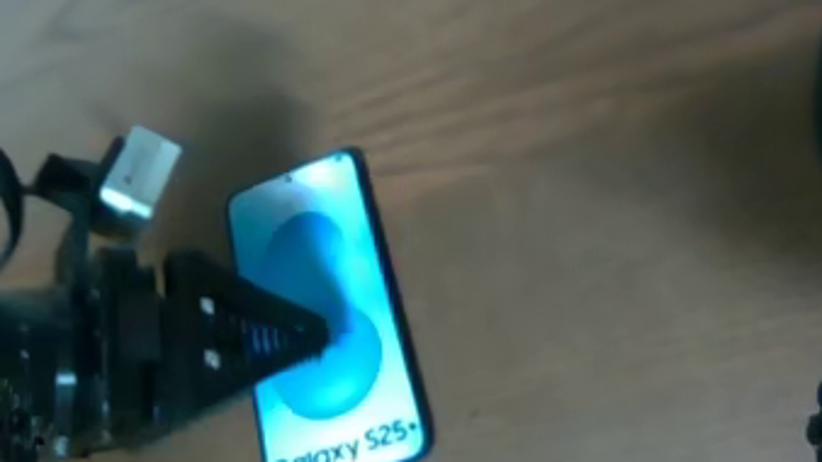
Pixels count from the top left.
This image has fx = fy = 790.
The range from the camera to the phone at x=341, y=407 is 13.9 inches.
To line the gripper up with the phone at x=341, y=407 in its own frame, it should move 1.1 inches left and 7.2 inches down.
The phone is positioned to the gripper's left.
